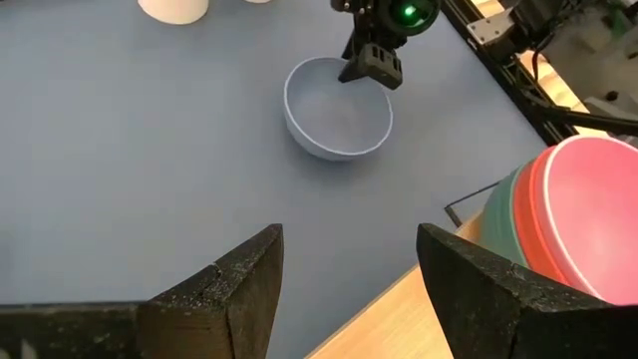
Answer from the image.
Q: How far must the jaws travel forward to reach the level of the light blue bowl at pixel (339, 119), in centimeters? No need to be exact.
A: 41 cm ahead.
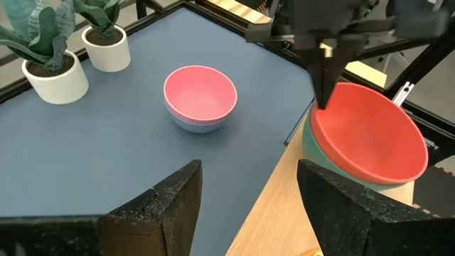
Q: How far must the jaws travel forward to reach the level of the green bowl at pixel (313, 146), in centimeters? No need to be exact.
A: 18 cm ahead.
